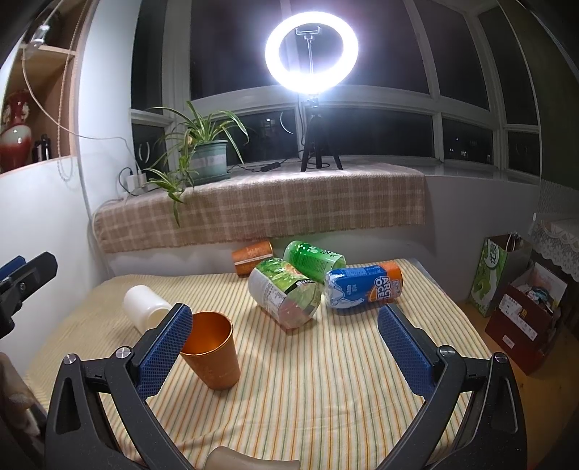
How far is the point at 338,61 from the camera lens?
16.16 inches

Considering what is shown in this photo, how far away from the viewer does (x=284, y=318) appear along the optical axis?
11.92 inches

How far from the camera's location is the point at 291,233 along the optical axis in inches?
20.05

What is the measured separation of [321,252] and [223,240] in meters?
0.238

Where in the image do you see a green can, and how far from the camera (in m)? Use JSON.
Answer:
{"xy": [313, 261], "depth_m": 0.418}

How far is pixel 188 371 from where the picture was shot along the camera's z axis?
24.9cm

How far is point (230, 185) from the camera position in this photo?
1.562 ft

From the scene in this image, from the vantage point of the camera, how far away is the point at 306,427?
0.173 m

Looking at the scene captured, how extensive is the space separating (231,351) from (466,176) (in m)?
0.668

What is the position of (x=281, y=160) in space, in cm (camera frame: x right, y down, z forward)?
(-1.8, -45.3, 120.8)

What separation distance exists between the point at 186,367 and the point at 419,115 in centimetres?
161.0

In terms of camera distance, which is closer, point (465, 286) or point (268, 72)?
point (465, 286)

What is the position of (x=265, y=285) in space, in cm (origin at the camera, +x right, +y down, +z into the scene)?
(-2.9, 6.7, 32.4)

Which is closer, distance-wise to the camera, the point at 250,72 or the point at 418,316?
the point at 418,316

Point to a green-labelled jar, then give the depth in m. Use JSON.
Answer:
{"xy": [286, 298], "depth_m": 0.291}

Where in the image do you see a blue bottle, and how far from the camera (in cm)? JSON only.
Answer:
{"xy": [364, 286], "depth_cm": 32.4}

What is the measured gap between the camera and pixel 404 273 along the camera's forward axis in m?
0.419

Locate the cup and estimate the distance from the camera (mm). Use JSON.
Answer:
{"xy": [214, 353], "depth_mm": 192}

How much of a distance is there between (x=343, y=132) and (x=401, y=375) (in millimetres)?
1230

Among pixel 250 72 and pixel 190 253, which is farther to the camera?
pixel 250 72

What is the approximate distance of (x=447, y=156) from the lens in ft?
3.665
